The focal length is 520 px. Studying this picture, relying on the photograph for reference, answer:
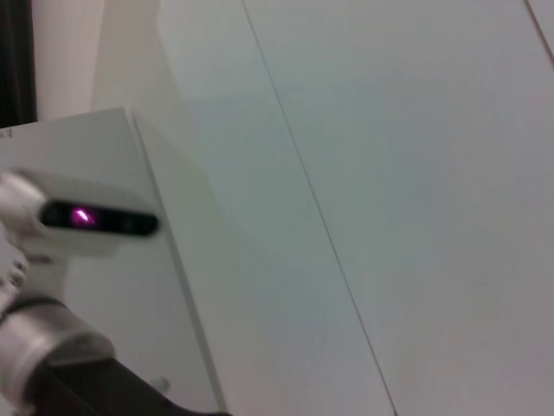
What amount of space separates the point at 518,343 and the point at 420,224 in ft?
0.45

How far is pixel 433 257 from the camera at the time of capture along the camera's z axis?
20.27 inches

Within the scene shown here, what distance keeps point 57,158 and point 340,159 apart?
105.4 centimetres

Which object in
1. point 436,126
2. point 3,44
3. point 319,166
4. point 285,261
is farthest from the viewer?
point 3,44

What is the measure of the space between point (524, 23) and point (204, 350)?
1157 mm

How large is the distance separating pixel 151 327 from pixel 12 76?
2.70 meters

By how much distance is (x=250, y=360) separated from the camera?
1062mm

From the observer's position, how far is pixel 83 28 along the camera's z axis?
5.693 feet

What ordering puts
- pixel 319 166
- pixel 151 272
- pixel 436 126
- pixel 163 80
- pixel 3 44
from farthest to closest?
1. pixel 3 44
2. pixel 151 272
3. pixel 163 80
4. pixel 319 166
5. pixel 436 126

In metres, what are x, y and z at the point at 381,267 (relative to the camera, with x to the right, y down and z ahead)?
(0.111, 0.065, 0.593)

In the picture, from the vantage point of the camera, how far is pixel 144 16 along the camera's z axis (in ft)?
3.70

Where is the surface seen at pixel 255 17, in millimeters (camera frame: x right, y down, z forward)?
(-36, -256, 702)

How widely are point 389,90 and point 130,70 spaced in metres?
1.00

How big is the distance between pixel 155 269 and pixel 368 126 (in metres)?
0.97

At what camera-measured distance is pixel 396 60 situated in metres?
0.49

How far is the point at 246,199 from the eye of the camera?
882 millimetres

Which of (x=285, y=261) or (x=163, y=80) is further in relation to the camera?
(x=163, y=80)

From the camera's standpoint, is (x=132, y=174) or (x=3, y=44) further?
(x=3, y=44)

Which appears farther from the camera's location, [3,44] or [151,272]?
[3,44]

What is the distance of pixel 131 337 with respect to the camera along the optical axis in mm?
1332

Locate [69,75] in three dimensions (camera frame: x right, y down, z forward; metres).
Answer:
(-0.887, -0.557, 2.200)

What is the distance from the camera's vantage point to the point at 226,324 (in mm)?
1150

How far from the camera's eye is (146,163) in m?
1.45
